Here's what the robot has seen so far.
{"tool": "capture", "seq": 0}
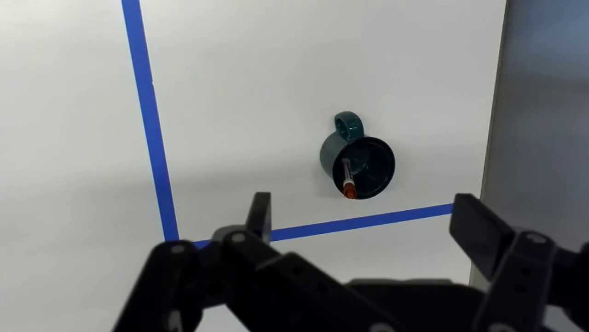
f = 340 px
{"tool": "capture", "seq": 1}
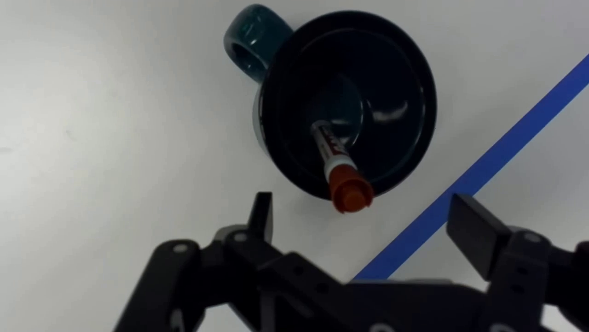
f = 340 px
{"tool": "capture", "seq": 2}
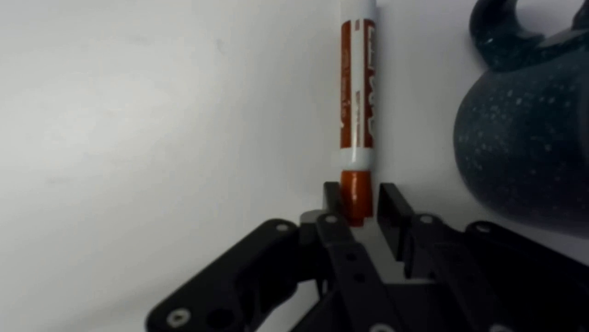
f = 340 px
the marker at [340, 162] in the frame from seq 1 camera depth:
7 in
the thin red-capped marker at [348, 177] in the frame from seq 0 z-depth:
21 in
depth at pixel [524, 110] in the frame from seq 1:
12 in
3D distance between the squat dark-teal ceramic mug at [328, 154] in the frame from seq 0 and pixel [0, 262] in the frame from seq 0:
22 in
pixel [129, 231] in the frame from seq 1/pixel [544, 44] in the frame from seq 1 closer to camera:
pixel [129, 231] in the frame from seq 1
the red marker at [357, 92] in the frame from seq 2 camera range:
7 in
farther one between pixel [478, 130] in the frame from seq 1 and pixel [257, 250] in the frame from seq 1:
pixel [478, 130] in the frame from seq 1
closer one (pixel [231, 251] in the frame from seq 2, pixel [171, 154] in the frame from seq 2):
pixel [231, 251] in the frame from seq 2
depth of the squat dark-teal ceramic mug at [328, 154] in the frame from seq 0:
22 in
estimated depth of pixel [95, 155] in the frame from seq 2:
7 in
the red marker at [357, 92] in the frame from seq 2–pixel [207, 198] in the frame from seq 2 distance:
4 in
